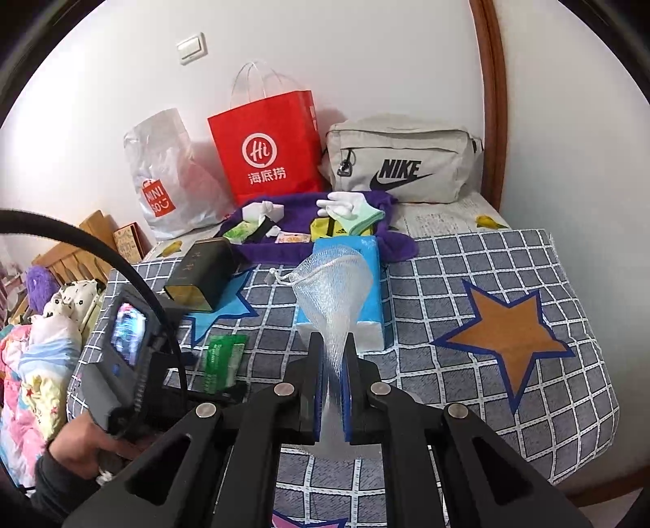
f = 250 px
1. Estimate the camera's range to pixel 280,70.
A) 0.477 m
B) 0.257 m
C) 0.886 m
A
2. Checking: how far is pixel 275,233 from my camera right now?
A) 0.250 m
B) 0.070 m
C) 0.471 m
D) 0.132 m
C
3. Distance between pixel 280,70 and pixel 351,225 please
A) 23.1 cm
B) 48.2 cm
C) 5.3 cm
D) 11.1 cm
B
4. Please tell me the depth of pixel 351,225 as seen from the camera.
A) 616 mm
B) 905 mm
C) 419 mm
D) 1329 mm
C
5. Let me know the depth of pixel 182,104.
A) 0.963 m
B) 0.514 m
B
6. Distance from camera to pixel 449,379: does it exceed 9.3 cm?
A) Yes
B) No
A
